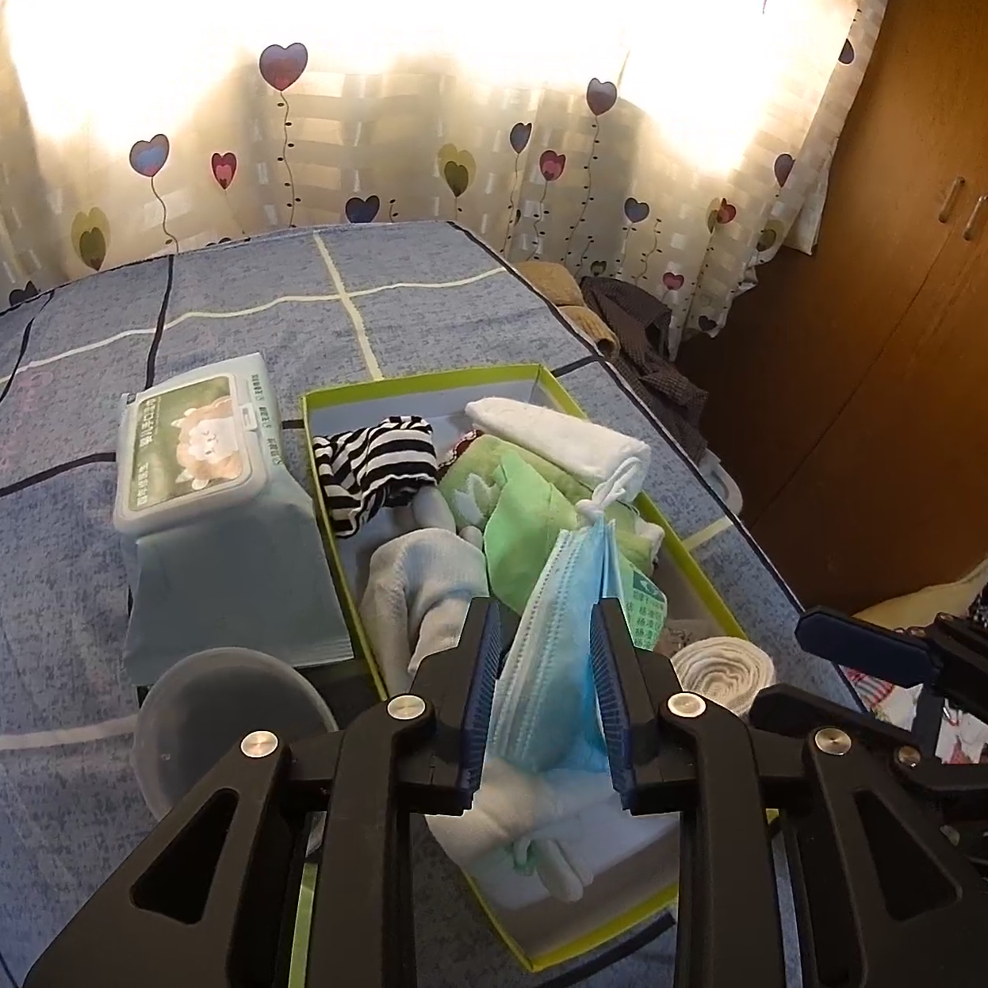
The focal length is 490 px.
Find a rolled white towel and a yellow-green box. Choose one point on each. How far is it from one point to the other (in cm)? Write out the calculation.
Rolled white towel: pixel (560, 434), depth ≈ 24.9 cm
Yellow-green box: pixel (417, 385), depth ≈ 27.3 cm
Offset across the image ≈ 8.7 cm
Depth offset = 27.3 − 24.9 = 2.4 cm
Distance = √(offset across the image² + depth offset²) = √(8.7² + 2.4²) = 9.0 cm
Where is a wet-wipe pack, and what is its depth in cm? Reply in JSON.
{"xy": [199, 442], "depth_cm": 15.7}
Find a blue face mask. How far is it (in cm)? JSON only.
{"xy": [556, 656], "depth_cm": 13.8}
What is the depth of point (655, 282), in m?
0.867
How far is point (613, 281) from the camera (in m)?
0.866
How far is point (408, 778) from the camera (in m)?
0.065
